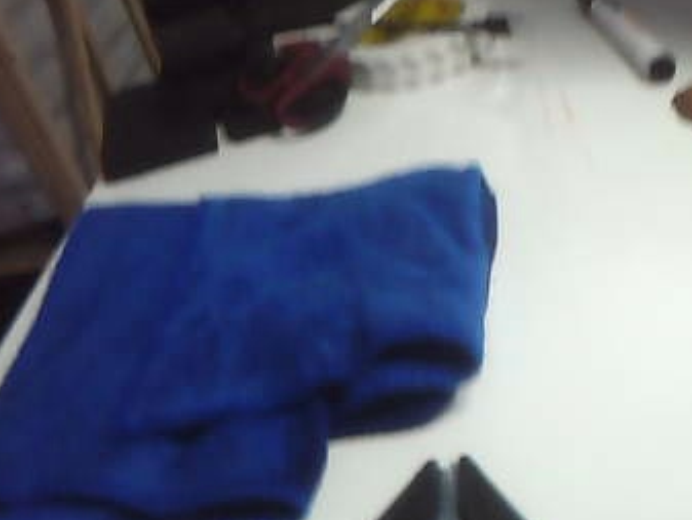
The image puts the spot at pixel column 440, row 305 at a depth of thirty-four centimetres.
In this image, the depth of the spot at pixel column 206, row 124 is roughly sixty-two centimetres.
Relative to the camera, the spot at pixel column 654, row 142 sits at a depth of forty-six centimetres.
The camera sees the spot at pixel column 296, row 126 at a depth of fifty-nine centimetres.
